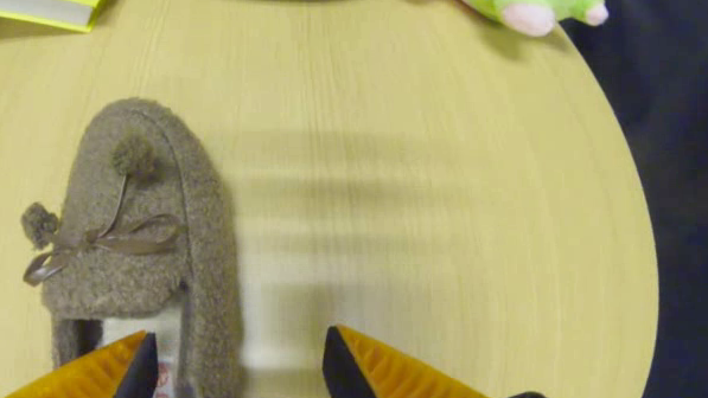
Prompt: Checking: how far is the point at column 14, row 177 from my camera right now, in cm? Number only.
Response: 19.9

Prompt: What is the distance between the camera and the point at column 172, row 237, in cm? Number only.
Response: 14.8

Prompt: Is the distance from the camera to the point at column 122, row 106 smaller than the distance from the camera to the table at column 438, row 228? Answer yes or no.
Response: yes

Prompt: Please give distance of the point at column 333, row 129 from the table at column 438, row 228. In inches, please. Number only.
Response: 4.0

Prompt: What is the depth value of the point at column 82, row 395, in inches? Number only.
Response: 3.1

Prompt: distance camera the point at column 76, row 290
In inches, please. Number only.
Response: 4.9

